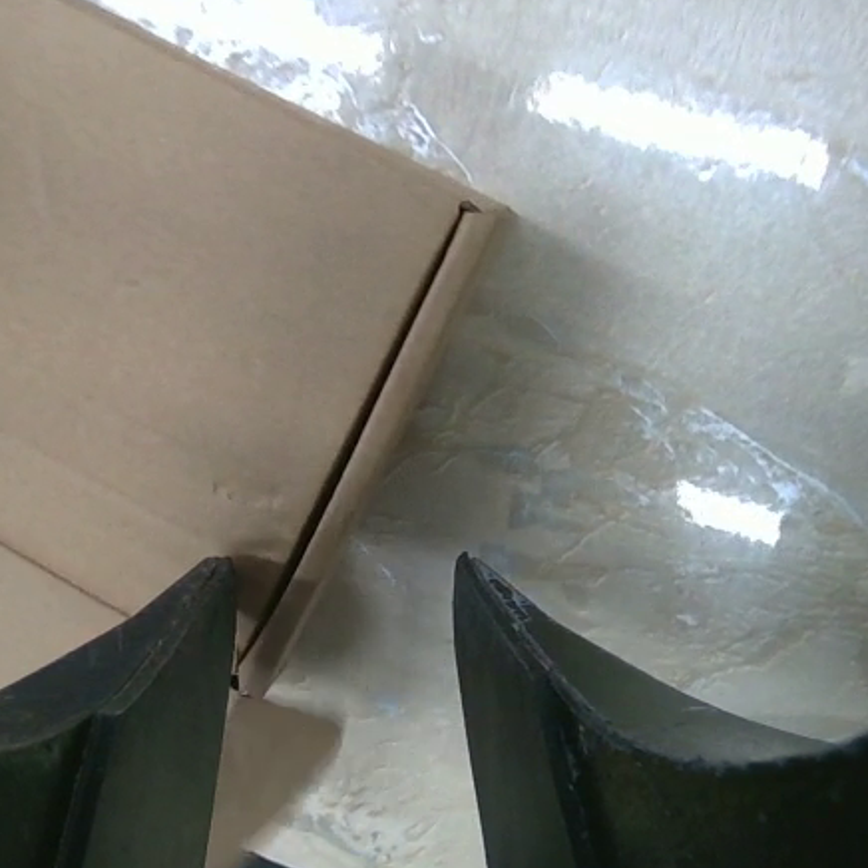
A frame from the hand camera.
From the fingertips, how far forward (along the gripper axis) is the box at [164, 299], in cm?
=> The box at [164, 299]: 2.8 centimetres.
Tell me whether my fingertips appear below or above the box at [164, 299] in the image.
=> The fingertips appear below the box at [164, 299] in the image.
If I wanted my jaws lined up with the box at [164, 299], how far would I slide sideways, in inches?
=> Estimate: 1.2 inches left.
